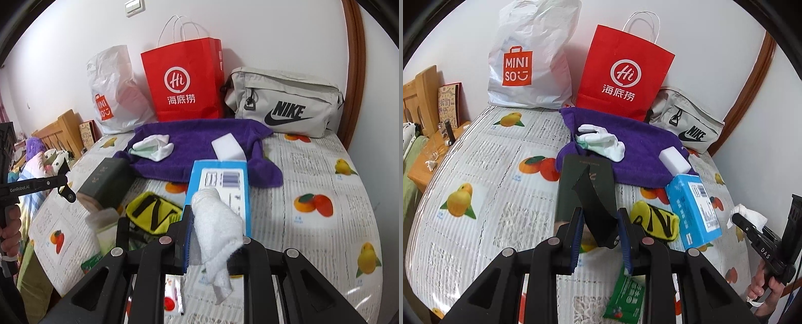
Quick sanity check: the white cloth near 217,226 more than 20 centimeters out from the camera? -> No
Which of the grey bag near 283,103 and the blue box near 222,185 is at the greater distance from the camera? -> The grey bag
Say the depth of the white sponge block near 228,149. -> About 30.1 centimeters
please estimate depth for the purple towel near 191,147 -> About 40.0 centimeters
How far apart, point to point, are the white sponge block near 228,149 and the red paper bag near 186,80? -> About 26.2 centimeters
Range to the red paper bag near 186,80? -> About 41.8 centimeters
